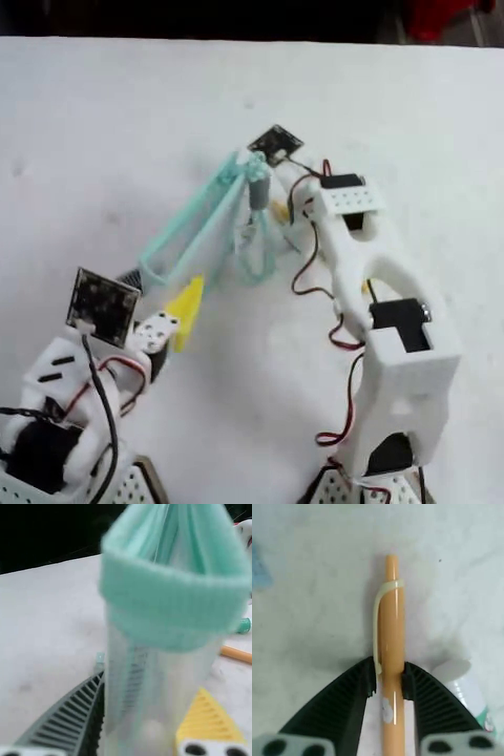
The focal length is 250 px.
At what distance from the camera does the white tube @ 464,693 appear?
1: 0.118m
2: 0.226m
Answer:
1
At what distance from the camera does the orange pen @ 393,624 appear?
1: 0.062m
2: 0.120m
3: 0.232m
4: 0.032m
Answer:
2
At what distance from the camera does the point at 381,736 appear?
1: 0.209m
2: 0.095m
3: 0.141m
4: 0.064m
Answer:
3
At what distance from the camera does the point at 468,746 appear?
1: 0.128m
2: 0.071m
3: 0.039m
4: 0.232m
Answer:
2
